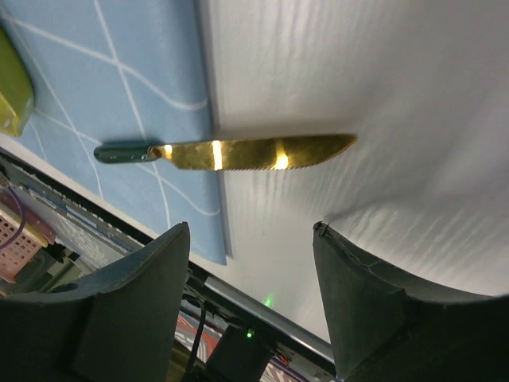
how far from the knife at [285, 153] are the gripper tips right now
about 0.047 m

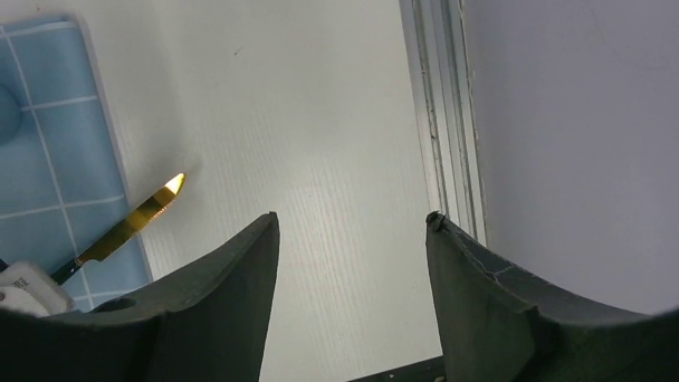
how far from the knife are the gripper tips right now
about 0.275 m

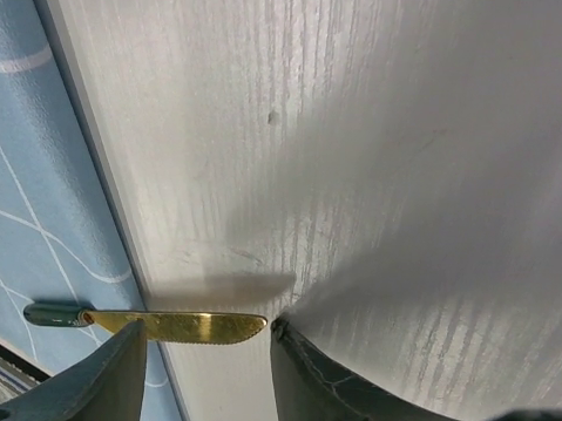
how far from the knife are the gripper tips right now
about 0.011 m

